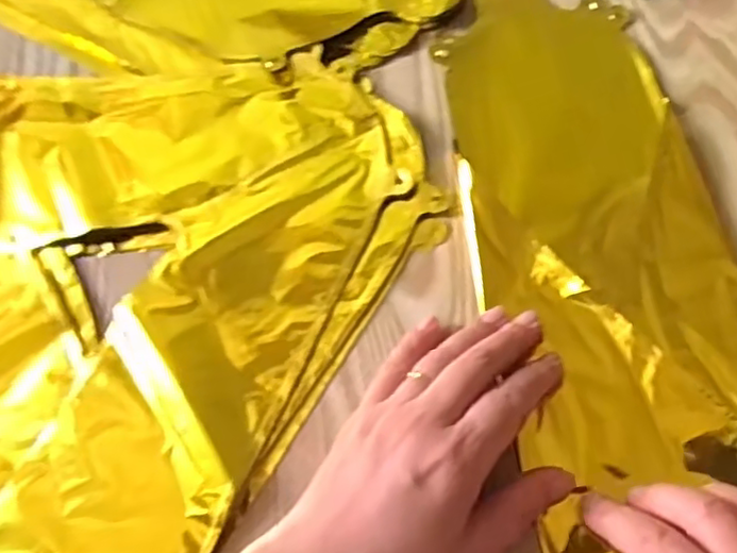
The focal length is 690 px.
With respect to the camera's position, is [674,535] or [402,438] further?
[402,438]

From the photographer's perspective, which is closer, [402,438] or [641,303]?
[402,438]

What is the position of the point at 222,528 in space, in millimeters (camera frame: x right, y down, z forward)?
(-63, 115, 336)

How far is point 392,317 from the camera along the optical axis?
1.201 feet

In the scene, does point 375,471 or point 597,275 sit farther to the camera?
point 597,275

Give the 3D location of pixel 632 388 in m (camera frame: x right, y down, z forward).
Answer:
(0.127, 0.054, 0.314)

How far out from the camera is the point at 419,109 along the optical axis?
1.347 ft

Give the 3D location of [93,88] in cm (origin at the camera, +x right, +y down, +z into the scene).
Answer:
(-16.1, -11.4, 47.2)

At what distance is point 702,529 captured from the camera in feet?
0.799

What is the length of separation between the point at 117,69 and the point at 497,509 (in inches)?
14.11

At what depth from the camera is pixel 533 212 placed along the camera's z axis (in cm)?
36.3

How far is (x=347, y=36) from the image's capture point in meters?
0.442

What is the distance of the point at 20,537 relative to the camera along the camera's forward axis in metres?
0.359

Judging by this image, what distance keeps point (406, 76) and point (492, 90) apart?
5.4cm

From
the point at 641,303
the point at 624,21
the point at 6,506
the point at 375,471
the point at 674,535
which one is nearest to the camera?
the point at 674,535

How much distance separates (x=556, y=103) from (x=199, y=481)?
0.275 metres

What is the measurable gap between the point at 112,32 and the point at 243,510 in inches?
12.67

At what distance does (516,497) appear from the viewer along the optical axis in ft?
0.961

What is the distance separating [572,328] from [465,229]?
0.080m

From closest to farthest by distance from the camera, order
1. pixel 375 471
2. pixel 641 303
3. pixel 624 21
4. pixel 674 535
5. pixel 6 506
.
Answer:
pixel 674 535 < pixel 375 471 < pixel 641 303 < pixel 6 506 < pixel 624 21

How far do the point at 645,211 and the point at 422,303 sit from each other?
128mm

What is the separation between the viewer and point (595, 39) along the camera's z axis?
0.403 m

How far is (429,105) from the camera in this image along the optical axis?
16.19 inches
